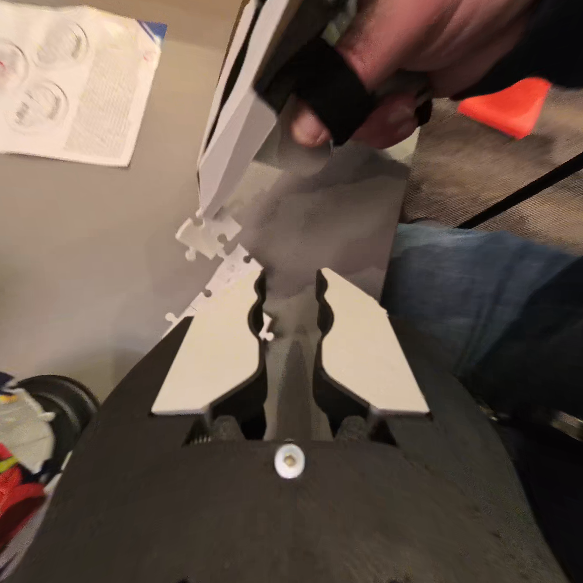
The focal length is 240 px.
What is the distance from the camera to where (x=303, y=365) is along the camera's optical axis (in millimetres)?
172

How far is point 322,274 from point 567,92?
1794 mm

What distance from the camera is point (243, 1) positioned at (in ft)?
0.727

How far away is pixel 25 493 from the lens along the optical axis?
9.4 cm

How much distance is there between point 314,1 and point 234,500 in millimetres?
136

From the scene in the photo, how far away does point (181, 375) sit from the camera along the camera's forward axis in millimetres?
71

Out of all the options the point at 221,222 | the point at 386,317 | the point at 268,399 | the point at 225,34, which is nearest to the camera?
the point at 386,317

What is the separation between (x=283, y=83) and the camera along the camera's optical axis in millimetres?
95

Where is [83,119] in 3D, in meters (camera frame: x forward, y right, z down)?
(0.205, -0.175, -0.145)

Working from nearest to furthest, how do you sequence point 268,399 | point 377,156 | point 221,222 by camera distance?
point 221,222 → point 268,399 → point 377,156

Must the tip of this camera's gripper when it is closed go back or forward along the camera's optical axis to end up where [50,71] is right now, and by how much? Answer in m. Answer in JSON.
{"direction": "forward", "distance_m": 0.069}

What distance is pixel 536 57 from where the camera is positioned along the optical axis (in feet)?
0.427

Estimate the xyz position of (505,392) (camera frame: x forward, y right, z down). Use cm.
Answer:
(15.4, 13.5, 6.3)

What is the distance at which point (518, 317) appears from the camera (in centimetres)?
19.5

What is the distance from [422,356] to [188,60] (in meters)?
0.300

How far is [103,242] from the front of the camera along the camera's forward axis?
18.7 cm

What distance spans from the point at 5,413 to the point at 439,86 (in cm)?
26.9

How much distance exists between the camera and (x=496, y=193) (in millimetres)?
984

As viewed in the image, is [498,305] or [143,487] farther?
[498,305]

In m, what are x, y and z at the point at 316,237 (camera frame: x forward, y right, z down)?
(0.190, 0.019, -0.042)

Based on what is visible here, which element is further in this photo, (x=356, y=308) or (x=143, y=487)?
(x=356, y=308)

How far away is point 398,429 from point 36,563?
71 millimetres

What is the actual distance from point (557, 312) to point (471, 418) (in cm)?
17.1

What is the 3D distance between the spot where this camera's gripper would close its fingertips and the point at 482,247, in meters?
0.208

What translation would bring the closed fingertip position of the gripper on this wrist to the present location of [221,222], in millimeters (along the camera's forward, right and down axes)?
(4, -42, -31)

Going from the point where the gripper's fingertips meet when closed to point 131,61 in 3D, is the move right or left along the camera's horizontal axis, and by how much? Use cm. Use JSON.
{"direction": "left", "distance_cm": 14.2}
